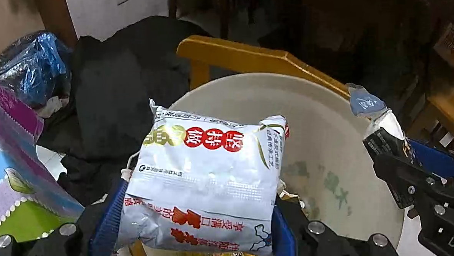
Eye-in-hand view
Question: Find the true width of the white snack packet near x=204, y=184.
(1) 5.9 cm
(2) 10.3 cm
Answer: 1

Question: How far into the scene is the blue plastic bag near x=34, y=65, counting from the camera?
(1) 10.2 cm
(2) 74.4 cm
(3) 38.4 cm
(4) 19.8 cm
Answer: 2

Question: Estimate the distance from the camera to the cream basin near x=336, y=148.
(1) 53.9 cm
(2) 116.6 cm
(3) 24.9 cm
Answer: 3

